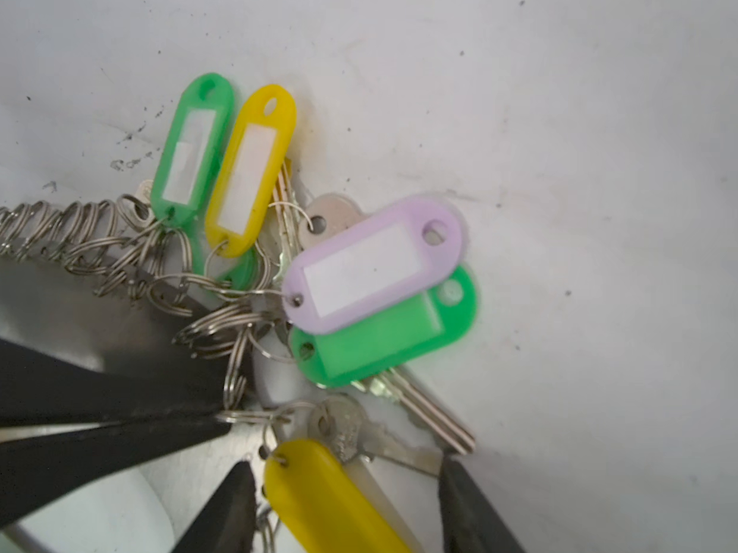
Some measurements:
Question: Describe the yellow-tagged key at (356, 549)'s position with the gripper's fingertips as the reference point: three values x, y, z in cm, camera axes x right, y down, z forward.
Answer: (0.4, 1.7, 0.5)

